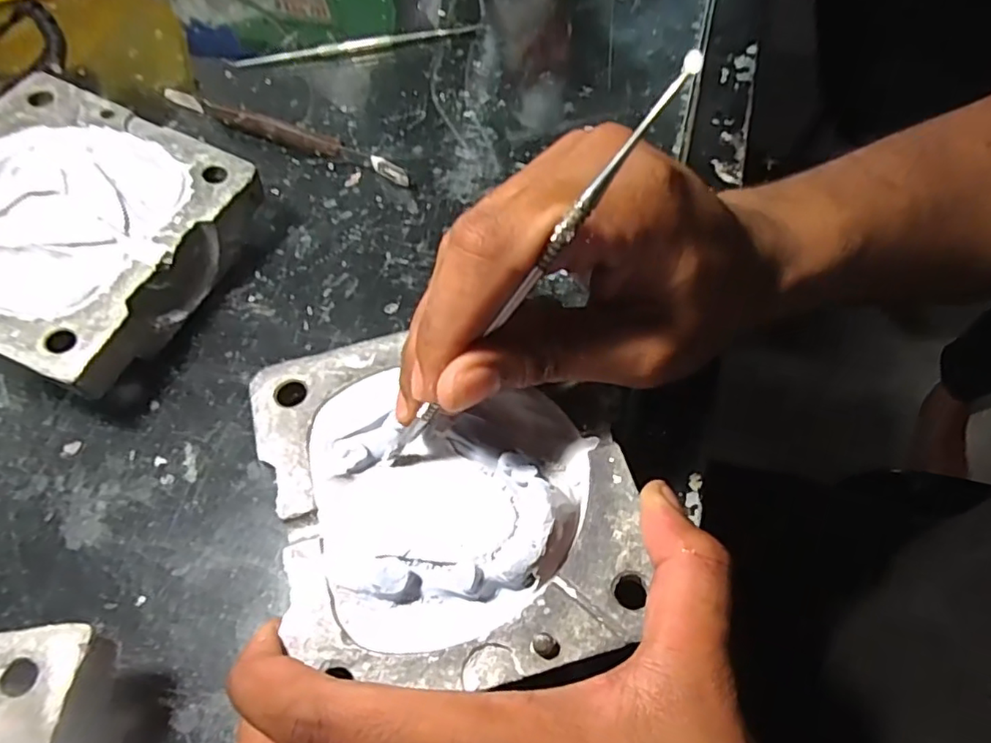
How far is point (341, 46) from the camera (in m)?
0.36
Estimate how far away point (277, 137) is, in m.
0.32
